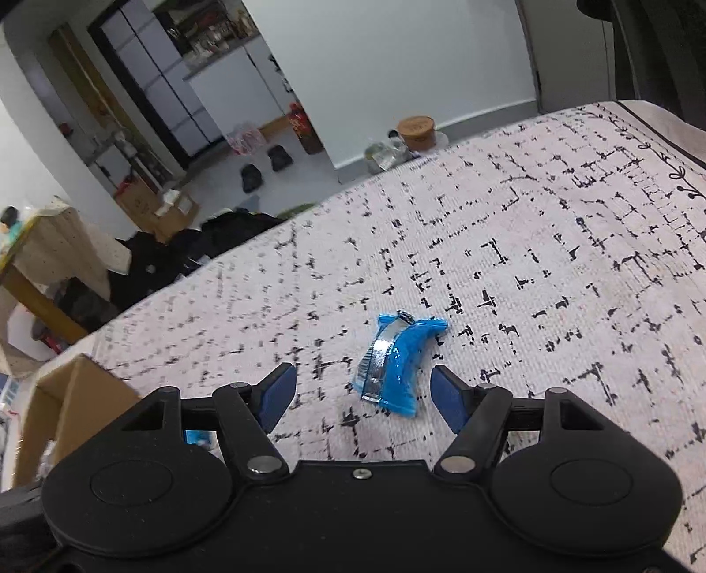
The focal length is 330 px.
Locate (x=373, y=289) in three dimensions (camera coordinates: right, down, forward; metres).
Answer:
(0.008, -0.001, 0.243)

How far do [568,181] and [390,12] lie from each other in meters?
1.060

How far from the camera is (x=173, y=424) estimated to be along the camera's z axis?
0.212ft

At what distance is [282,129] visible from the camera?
211.0cm

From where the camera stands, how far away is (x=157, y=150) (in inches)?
97.35

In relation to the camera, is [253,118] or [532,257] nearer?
[532,257]

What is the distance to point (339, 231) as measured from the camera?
0.301m

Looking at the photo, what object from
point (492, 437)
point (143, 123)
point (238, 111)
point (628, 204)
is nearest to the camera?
point (492, 437)

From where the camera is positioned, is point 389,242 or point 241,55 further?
point 241,55

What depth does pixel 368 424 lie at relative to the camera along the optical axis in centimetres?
18.2

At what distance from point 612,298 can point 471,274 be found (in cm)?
9.5

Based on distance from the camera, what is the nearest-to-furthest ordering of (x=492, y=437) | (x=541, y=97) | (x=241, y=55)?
(x=492, y=437) → (x=541, y=97) → (x=241, y=55)

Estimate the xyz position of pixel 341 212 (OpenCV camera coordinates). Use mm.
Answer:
(-21, -77, 320)

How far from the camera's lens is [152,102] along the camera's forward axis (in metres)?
2.186

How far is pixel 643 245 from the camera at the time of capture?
15.6cm

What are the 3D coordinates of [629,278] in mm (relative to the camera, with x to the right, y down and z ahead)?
(160, -7, 149)

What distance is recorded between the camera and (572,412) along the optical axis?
7.3 centimetres

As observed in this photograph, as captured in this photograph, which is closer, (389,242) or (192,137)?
(389,242)

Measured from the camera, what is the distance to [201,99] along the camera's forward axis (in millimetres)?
1903

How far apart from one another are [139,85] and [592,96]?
3284mm

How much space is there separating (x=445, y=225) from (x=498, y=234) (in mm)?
45

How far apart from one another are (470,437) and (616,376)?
4.93 inches

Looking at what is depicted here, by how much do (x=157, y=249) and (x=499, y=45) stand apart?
165.7cm
